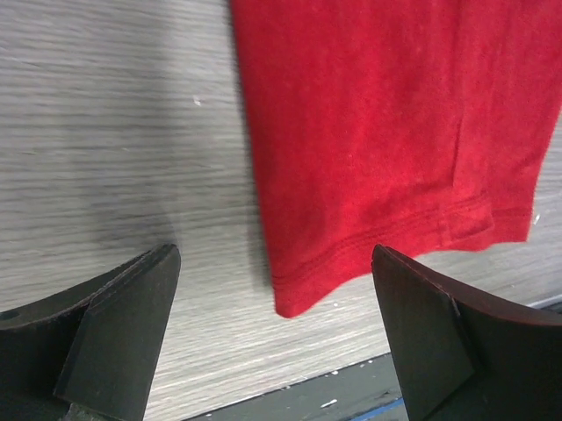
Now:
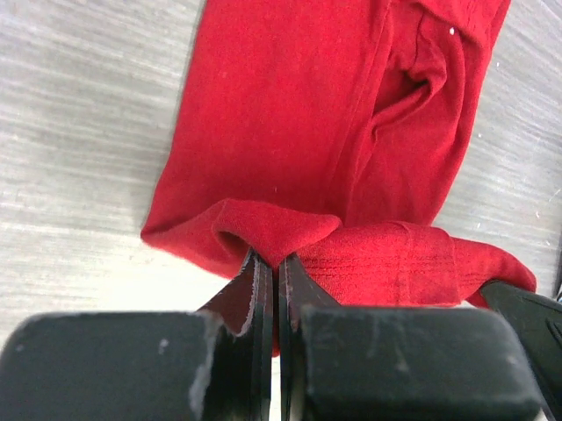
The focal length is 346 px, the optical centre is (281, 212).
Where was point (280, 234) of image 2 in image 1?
moved
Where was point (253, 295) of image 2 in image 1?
on the gripper
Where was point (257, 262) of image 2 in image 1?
on the gripper
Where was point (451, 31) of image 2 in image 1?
out of view
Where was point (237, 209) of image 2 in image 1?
moved
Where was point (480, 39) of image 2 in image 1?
out of view
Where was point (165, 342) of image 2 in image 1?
on the gripper
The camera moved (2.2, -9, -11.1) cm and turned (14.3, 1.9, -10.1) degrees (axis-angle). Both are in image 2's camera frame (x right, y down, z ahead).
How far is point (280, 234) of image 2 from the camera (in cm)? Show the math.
In image 1: it moved, so can't triangulate
Depth ≈ 14.2 cm
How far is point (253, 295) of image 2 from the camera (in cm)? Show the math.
In image 1: it moves with the camera, so can't triangulate
Depth ≈ 9.0 cm
